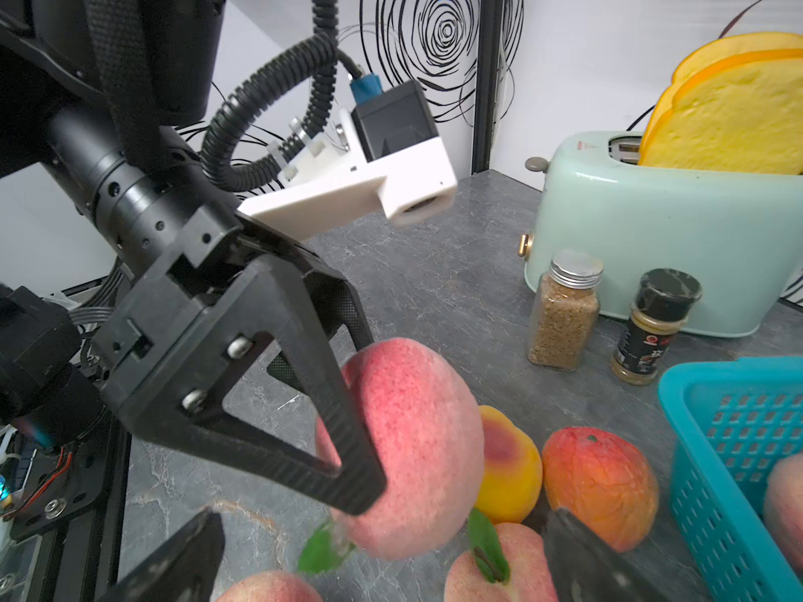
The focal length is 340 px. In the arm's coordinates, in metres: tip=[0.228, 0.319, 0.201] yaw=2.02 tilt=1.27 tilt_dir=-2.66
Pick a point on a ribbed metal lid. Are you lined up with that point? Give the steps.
Ribbed metal lid: pixel (575, 268)
Going straight down, the gripper lands at: (392, 512)
Error right in the picture ≈ 0.155 m
Error up in the picture ≈ 0.198 m
Picture right, in the arm's axes = (cos(yaw), sin(yaw)) = (cos(2.02), sin(2.02)) = (-0.434, 0.901)
Picture up, in the arm's axes = (-sin(yaw), cos(yaw)) = (-0.901, -0.434)
Move = error right × picture right + error up × picture up = 0.155 × (-0.434, 0.901) + 0.198 × (-0.901, -0.434) = (-0.246, 0.054) m
Goal = tip + move = (0.228, 0.319) + (-0.246, 0.054) = (-0.018, 0.373) m
Length of the move = √((-0.246)² + 0.054²) = 0.252 m
Lined up (within 0.02 m)? 0.252 ≥ 0.02, so no
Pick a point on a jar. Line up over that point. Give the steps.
Jar: pixel (565, 310)
Going straight down, the gripper lands at: (392, 512)
Error right in the picture ≈ 0.150 m
Error up in the picture ≈ 0.184 m
Picture right, in the arm's axes = (cos(yaw), sin(yaw)) = (cos(2.02), sin(2.02)) = (-0.434, 0.901)
Picture up, in the arm's axes = (-sin(yaw), cos(yaw)) = (-0.901, -0.434)
Move = error right × picture right + error up × picture up = 0.150 × (-0.434, 0.901) + 0.184 × (-0.901, -0.434) = (-0.231, 0.055) m
Goal = tip + move = (0.228, 0.319) + (-0.231, 0.055) = (-0.003, 0.374) m
Length of the move = √((-0.231)² + 0.055²) = 0.237 m
Lined up to begin with (within 0.02 m)? 0.237 ≥ 0.02, so no
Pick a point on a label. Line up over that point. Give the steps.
Label: pixel (642, 345)
Going straight down, the gripper lands at: (392, 512)
Error right in the picture ≈ 0.217 m
Error up in the picture ≈ 0.162 m
Picture right, in the arm's axes = (cos(yaw), sin(yaw)) = (cos(2.02), sin(2.02)) = (-0.434, 0.901)
Picture up, in the arm's axes = (-sin(yaw), cos(yaw)) = (-0.901, -0.434)
Move = error right × picture right + error up × picture up = 0.217 × (-0.434, 0.901) + 0.162 × (-0.901, -0.434) = (-0.240, 0.125) m
Goal = tip + move = (0.228, 0.319) + (-0.240, 0.125) = (-0.012, 0.444) m
Length of the move = √((-0.240)² + 0.125²) = 0.271 m
Lined up to begin with (within 0.02 m)? 0.271 ≥ 0.02, so no
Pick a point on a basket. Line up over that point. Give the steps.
Basket: pixel (750, 412)
Going straight down, the gripper lands at: (392, 512)
Error right in the picture ≈ 0.230 m
Error up in the picture ≈ 0.081 m
Picture right, in the arm's axes = (cos(yaw), sin(yaw)) = (cos(2.02), sin(2.02)) = (-0.434, 0.901)
Picture up, in the arm's axes = (-sin(yaw), cos(yaw)) = (-0.901, -0.434)
Move = error right × picture right + error up × picture up = 0.230 × (-0.434, 0.901) + 0.081 × (-0.901, -0.434) = (-0.173, 0.172) m
Goal = tip + move = (0.228, 0.319) + (-0.173, 0.172) = (0.055, 0.491) m
Length of the move = √((-0.173)² + 0.172²) = 0.244 m
Lined up to begin with (within 0.02 m)? 0.244 ≥ 0.02, so no
